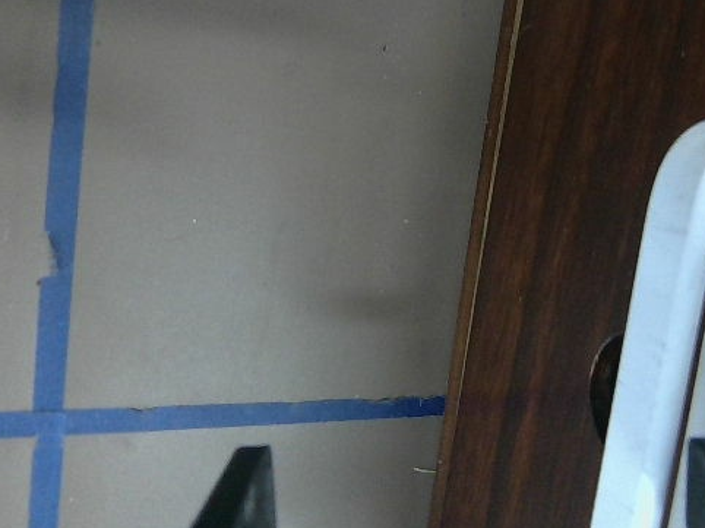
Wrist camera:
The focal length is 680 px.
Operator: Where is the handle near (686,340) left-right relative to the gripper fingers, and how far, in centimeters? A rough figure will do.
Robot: Right 4 cm
